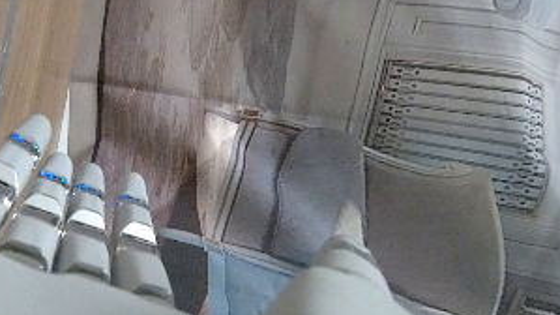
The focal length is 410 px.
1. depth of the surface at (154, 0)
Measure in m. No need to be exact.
0.52 metres
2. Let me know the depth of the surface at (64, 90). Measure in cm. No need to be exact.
46 centimetres
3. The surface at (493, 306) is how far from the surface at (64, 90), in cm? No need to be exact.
58 centimetres
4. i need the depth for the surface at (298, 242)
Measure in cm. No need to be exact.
54 centimetres
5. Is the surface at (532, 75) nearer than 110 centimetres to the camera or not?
yes
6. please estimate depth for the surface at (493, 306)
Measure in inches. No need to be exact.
24 inches
